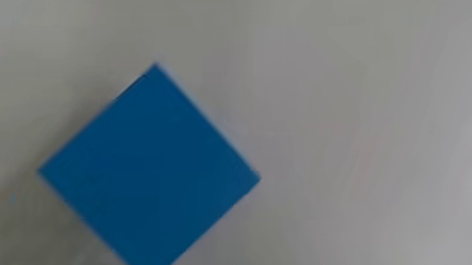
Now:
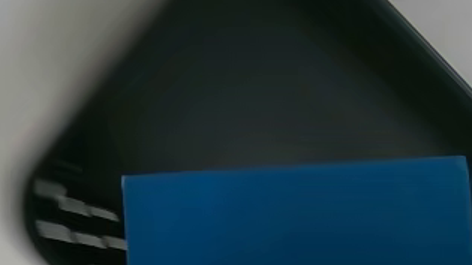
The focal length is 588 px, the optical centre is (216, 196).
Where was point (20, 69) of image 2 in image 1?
out of view
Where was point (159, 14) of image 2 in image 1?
out of view
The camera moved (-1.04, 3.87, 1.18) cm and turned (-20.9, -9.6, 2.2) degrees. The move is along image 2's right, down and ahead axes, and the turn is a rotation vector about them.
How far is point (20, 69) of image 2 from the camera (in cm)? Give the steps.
In image 1: out of view, so can't triangulate
Depth ≈ 23.6 cm
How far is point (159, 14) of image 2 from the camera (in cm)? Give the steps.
In image 1: out of view, so can't triangulate
Depth ≈ 22.7 cm
